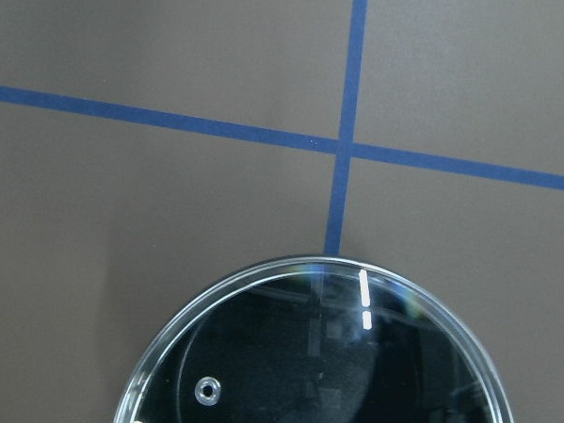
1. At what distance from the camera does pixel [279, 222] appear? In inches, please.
11.2 inches.
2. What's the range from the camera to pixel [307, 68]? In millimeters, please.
295 millimeters.
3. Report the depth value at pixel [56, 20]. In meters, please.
0.287 meters.
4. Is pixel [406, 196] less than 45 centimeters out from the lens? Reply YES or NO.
YES.
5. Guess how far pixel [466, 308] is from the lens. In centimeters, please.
28.7 centimeters.
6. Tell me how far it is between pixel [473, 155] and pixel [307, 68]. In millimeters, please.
127 millimeters.
